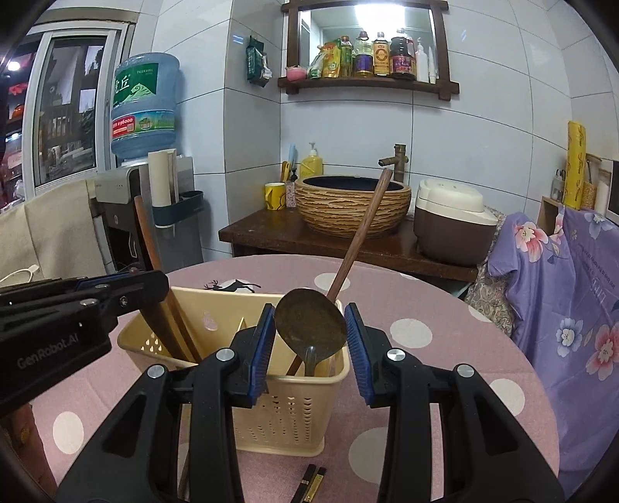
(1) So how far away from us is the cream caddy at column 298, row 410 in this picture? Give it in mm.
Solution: 117 mm from the camera.
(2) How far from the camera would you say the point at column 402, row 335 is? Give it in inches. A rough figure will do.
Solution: The point at column 402, row 335 sits about 13 in away.
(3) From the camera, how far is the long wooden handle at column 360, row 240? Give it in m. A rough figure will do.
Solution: Maybe 0.16 m.
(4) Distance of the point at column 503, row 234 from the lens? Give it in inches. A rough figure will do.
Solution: Depth: 19 in.
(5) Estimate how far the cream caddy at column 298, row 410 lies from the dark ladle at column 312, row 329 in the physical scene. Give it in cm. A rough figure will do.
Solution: That's roughly 6 cm.
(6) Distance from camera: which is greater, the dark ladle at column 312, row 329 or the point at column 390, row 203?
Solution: I think the point at column 390, row 203.
